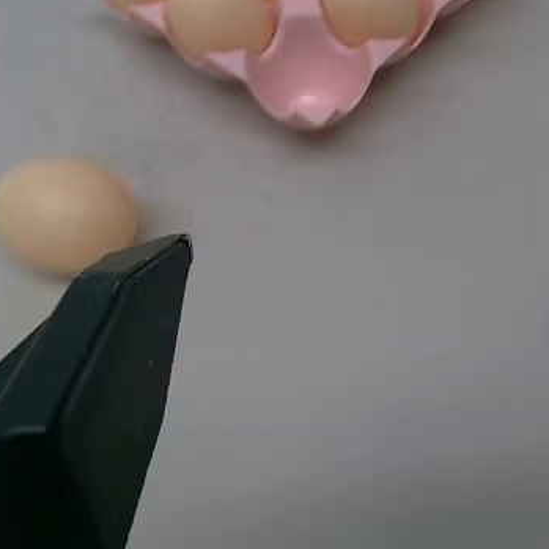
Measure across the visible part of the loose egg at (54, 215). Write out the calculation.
Real size ~ 4.3 cm
Endpoints: (1, 244), (123, 178)
Size in pixels = sqrt((123 - 1)**2 + (244 - 178)**2) = 139 px
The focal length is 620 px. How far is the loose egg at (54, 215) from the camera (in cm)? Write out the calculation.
Depth = focal length * real size / size in pixels = 620 * 4.3 / 139 = 19.2 cm
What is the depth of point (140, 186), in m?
0.234
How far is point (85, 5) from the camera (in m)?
0.293
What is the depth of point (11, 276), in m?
0.208
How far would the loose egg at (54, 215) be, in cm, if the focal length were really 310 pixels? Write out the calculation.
Depth = focal length * real size / size in pixels = 310 * 4.3 / 139 = 9.6 cm
